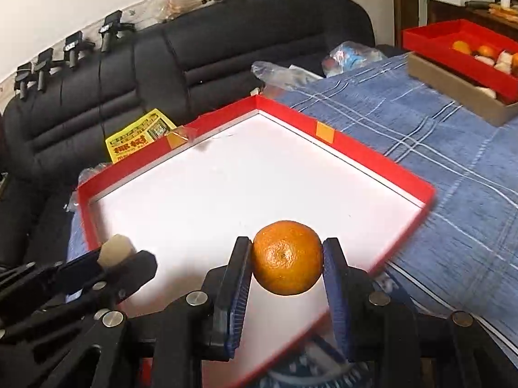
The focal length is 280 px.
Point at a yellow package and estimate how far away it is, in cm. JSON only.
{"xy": [153, 125], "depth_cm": 86.3}
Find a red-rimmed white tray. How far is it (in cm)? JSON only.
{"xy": [260, 163], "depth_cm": 30.1}
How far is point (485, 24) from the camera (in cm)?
65.0
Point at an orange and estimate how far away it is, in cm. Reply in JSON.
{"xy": [288, 249], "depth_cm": 10.9}
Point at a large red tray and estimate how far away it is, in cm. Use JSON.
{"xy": [432, 41], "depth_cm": 37.9}
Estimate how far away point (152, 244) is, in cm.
23.2
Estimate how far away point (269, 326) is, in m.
0.174
